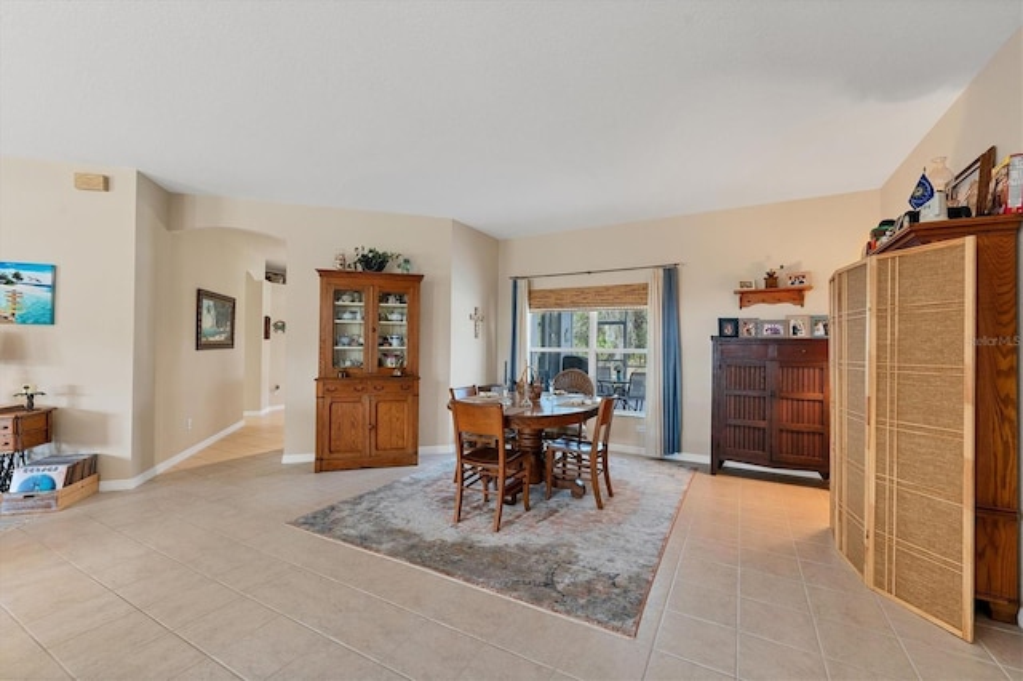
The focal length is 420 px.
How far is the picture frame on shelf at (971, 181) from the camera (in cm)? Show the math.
Endpoints: (990, 146), (976, 216)
Actual span ~ 39.9 cm
Apparent span = sqrt((990 - 976)**2 + (216 - 146)**2) = 71 px
Depth = focal length * actual span / apparent span = 420 * 39.9 / 71 = 236.0 cm
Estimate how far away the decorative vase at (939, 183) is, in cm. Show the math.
Endpoints: (940, 156), (933, 221)
Actual span ~ 35.1 cm
Apparent span = sqrt((940 - 933)**2 + (221 - 156)**2) = 65 px
Depth = focal length * actual span / apparent span = 420 * 35.1 / 65 = 226.8 cm
